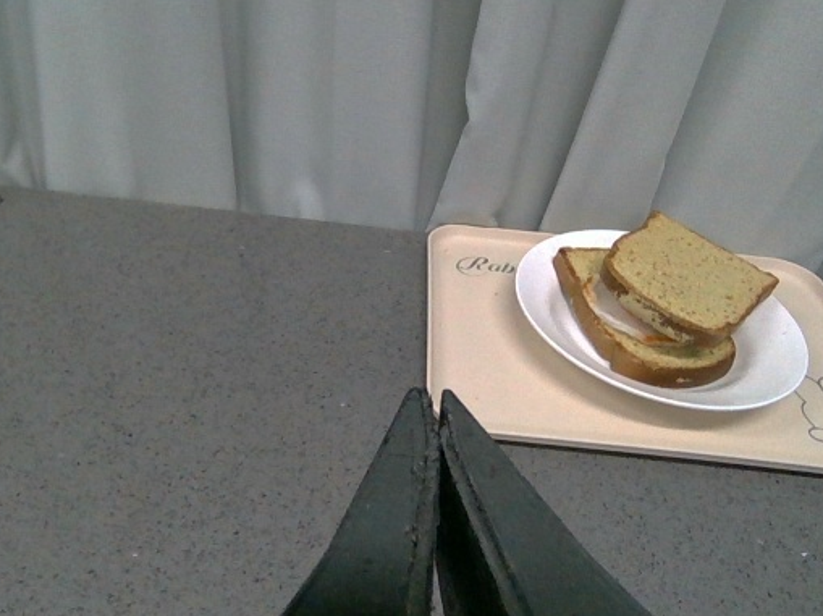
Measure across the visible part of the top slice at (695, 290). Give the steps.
Real size ≈ 10.6 cm
Endpoints: (614, 245), (744, 318)
Size in pixels = sqrt((744 - 614)^2 + (318 - 245)^2) = 149 px
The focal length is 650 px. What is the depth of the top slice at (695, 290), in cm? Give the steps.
Distance from the camera = focal length * real size / size in pixels = 650 * 10.6 / 149 = 46.2 cm
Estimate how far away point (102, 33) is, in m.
0.56
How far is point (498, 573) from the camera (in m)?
0.07
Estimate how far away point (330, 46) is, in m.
0.55
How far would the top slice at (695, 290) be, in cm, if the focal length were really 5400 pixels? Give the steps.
Distance from the camera = focal length * real size / size in pixels = 5400 * 10.6 / 149 = 384.2 cm
